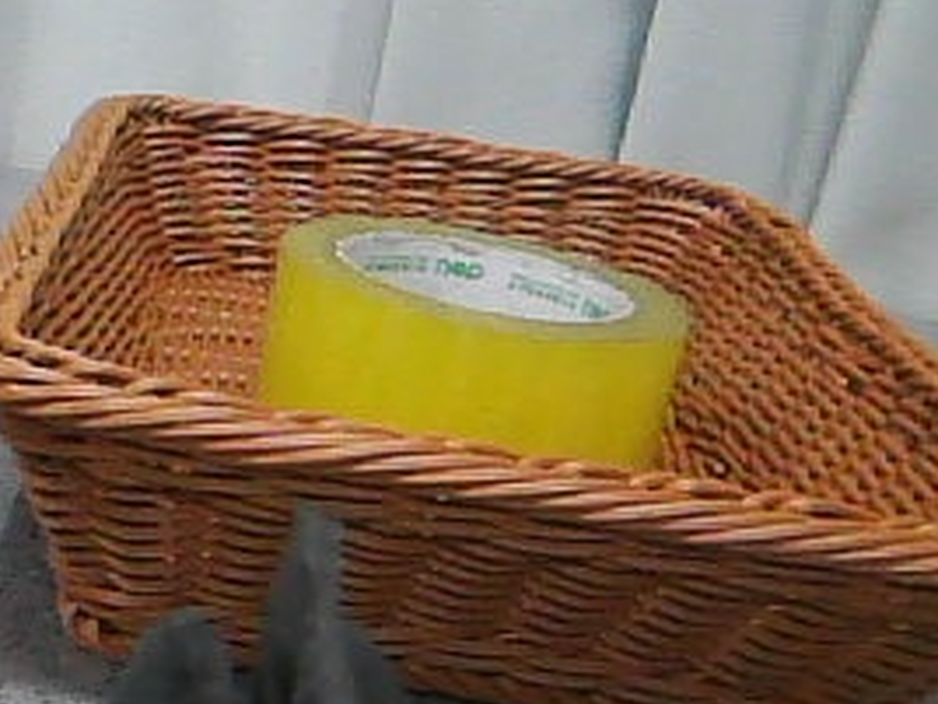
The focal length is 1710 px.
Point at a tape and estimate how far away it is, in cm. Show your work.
Position in the image: (428, 327)
Opposite edges: (271, 298), (673, 375)
Apparent size = √((673 - 271)² + (375 - 298)²) = 409 px
Physical size ≈ 10.5 cm
Depth = focal length × physical size / apparent size = 1710 × 10.5 / 409 = 43.9 cm
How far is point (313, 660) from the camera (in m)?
0.102
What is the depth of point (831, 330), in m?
0.491
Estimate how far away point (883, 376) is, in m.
0.453
